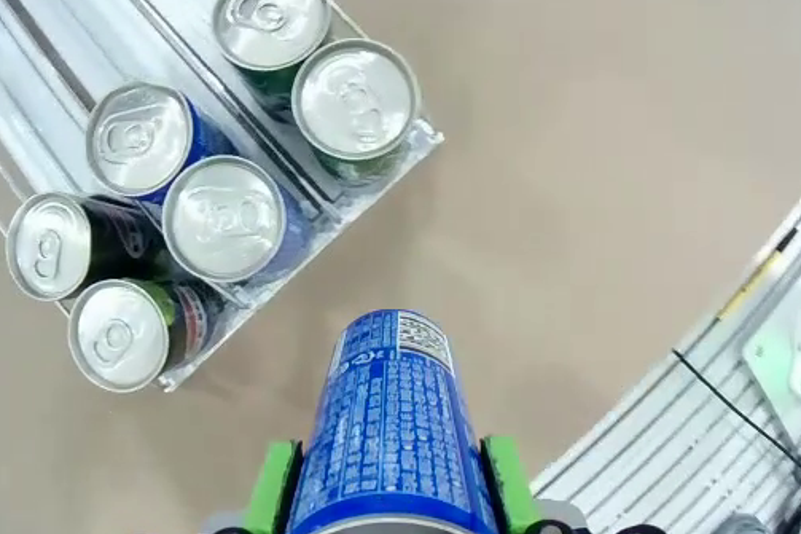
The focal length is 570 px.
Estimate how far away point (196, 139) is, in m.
0.228
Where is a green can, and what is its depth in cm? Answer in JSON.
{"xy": [354, 91], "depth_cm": 22.8}
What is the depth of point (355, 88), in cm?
22.8
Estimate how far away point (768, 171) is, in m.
0.388
